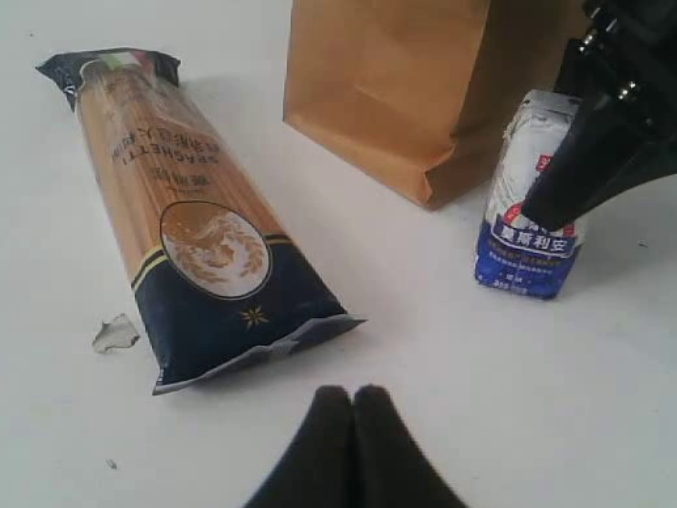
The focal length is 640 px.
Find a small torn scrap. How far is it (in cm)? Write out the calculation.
Pixel: (118, 335)
Edge pixels: (93, 345), (133, 327)
Size in pixels = sqrt((133 - 93)**2 + (345 - 327)**2) = 44 px
Real size ~ 2.0 cm
Distance = focal length * real size / size in pixels = 640 * 2.0 / 44 = 29.1 cm
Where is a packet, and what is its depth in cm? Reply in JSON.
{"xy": [229, 296], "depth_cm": 28.6}
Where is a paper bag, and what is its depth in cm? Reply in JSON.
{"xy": [413, 68], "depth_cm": 37.1}
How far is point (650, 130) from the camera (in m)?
0.264
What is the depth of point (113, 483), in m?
0.252
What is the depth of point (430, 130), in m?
0.388
